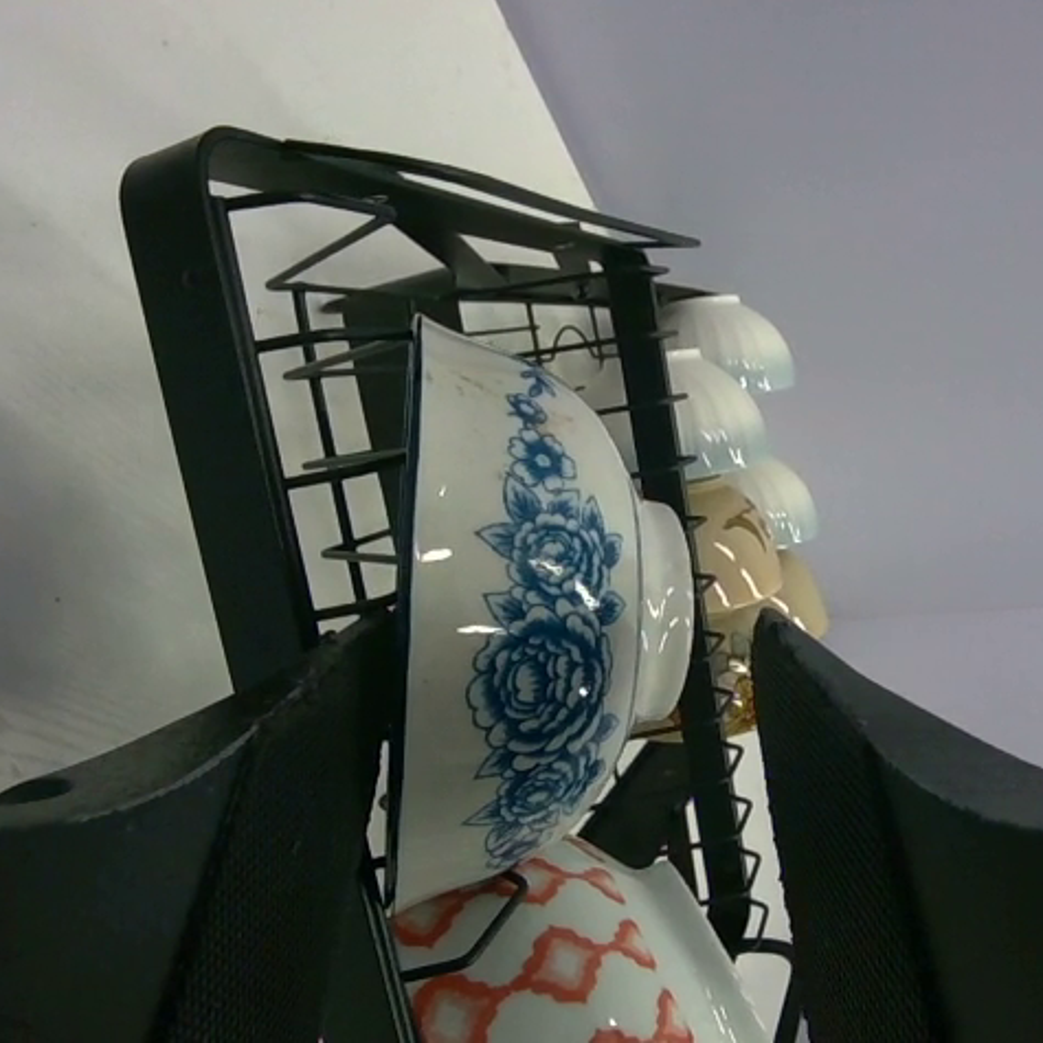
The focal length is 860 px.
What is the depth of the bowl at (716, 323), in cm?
57.1
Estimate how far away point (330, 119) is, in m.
0.352
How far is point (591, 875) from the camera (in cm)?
18.2
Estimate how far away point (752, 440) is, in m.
0.456
